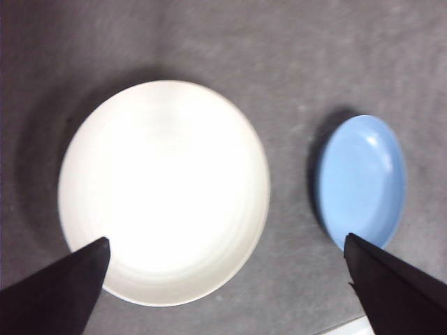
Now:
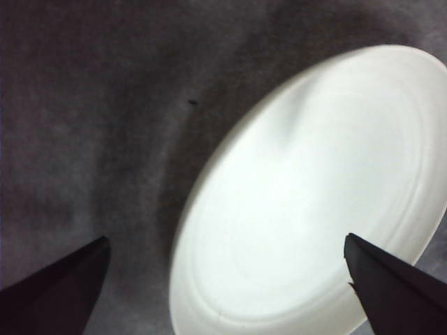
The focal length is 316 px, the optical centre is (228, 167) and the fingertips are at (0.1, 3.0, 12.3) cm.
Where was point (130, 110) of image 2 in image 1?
[33, 124]
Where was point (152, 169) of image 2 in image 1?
[48, 156]
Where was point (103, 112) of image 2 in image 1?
[18, 125]
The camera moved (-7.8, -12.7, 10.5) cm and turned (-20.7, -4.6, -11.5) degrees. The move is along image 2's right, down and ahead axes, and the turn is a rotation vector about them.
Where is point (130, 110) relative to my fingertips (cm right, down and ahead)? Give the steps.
In image 1: (33, 124)
Lens distortion: small
With the camera's turn undone = (33, 124) rotated by (20.7, 4.6, 11.5) degrees = (67, -40)
Disparity in y = -40 - 110 = -150 px
Pixels from centre = -40 - 167 = -207 px
Depth = (focal length · move down - pixels from centre · move ahead) / disparity = (316 · (-12.7) - (-207) · 10.5) / (-150) = (-4013.2 - (-2173.5)) / (-150) = -1839.7 / (-150) = 12.3 cm
Right of the camera = (x - centre x) · depth / focal length = (130 - 228) · 12.3 / 316 = -3.8 cm
Down from the camera = (y - centre y) · depth / focal length = (110 - 167) · 12.3 / 316 = -2.2 cm
Offset = (right, down, depth) - fingertips = (-3.8, -2.2, 12.3) - (0.1, 3.0, 12.3) = (-3.9, -5.2, 0.0) cm
Between the fingers? no
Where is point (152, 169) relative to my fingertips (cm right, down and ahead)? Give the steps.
In image 1: (48, 156)
Lens distortion: small
With the camera's turn undone = (48, 156) rotated by (20.7, 4.6, 11.5) degrees = (82, 2)
Disparity in y = 2 - 169 = -167 px
Pixels from centre = 2 - 167 = -165 px
Depth = (focal length · move down - pixels from centre · move ahead) / disparity = (316 · (-12.7) - (-165) · 10.5) / (-167) = (-4013.2 - (-1732.5)) / (-167) = -2280.7 / (-167) = 13.7 cm
Right of the camera = (x - centre x) · depth / focal length = (152 - 228) · 13.7 / 316 = -3.3 cm
Down from the camera = (y - centre y) · depth / focal length = (169 - 167) · 13.7 / 316 = 0.1 cm
Offset = (right, down, depth) - fingertips = (-3.3, 0.1, 13.7) - (0.1, 3.0, 12.3) = (-3.4, -2.9, 1.4) cm
Between the fingers? no
